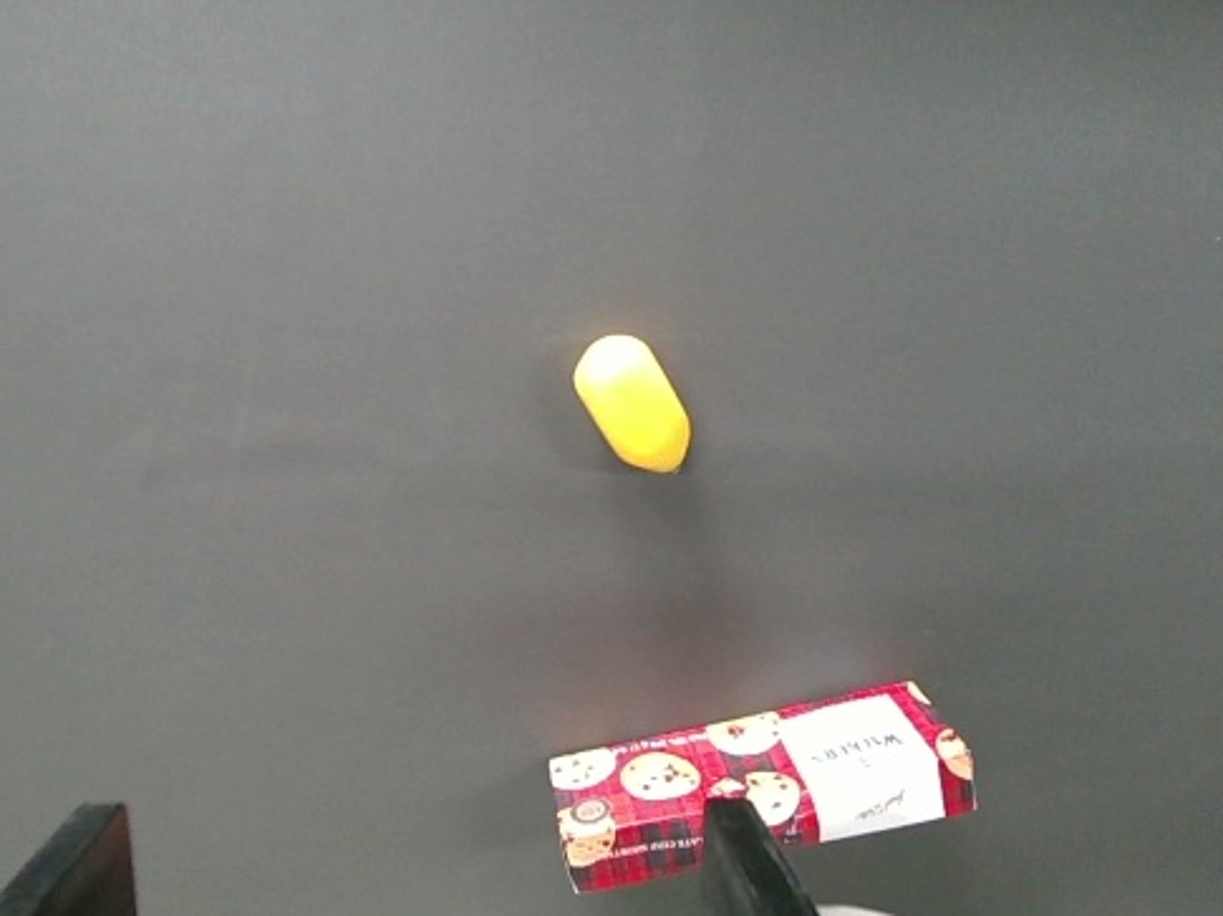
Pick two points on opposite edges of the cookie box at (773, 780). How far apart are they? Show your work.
Actual size ≈ 24.6 cm
Edges: (557, 826), (962, 741)
Size in pixels = √((962 - 557)² + (826 - 741)²) = 414 px
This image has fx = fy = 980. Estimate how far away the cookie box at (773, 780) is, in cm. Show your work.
Depth = focal length · actual size / size in pixels = 980 · 24.6 / 414 = 58.2 cm
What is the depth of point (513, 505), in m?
0.601
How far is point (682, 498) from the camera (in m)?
0.599
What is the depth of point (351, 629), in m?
0.618
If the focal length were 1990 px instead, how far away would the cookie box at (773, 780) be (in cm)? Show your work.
Depth = focal length · actual size / size in pixels = 1990 · 24.6 / 414 = 118.2 cm
